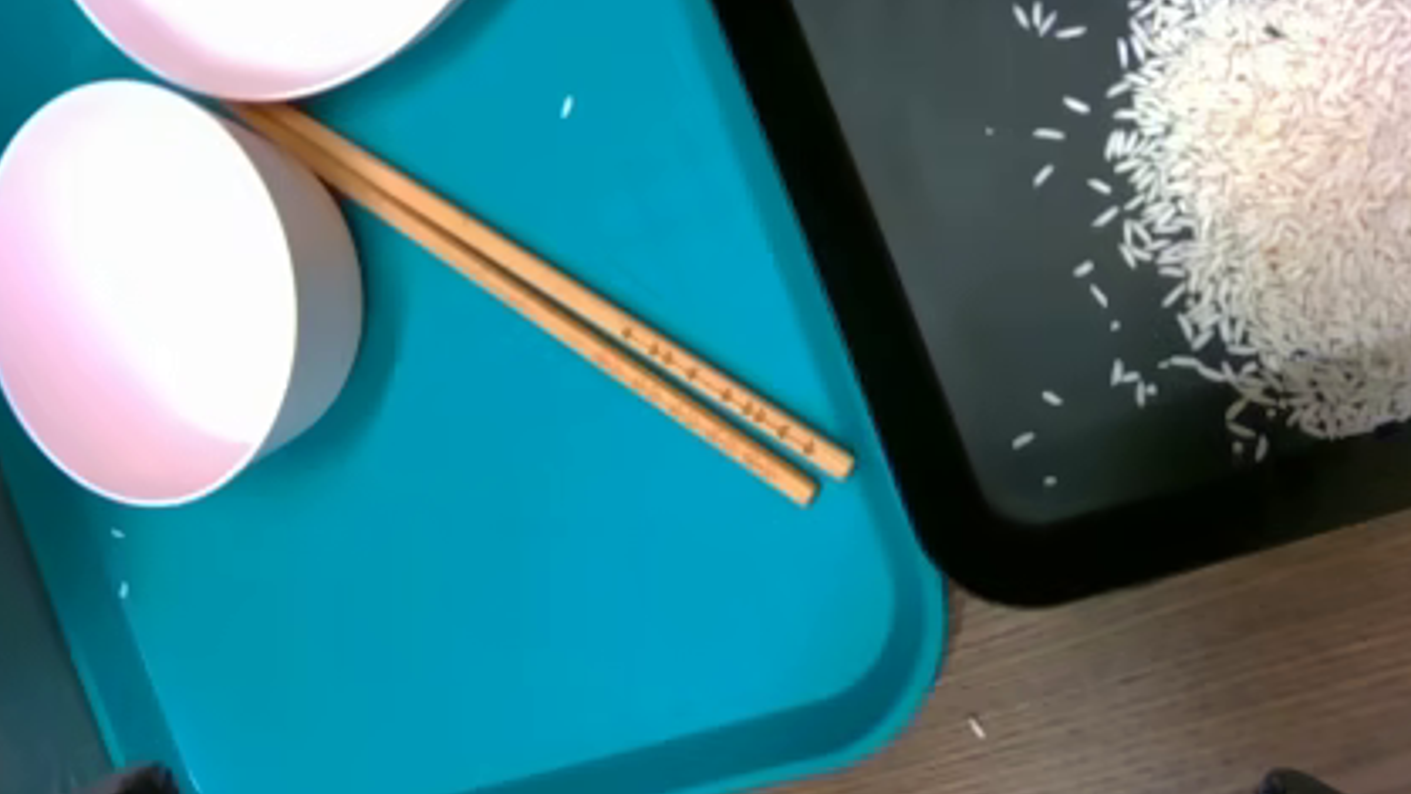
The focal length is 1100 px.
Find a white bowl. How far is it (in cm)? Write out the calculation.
Position in the image: (167, 261)
Edge pixels: (4, 384), (308, 176)
Apparent size = √((308 − 4)² + (384 − 176)²) = 368 px
True size ≈ 11.5 cm
Distance = focal length × true size / apparent size = 1100 × 11.5 / 368 = 34.4 cm
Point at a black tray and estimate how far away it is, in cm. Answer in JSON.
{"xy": [970, 329], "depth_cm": 27.8}
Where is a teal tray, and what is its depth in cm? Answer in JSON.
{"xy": [497, 633], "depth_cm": 34.1}
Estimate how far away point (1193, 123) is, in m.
0.25
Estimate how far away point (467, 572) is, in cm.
34.1
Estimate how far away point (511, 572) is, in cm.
33.6
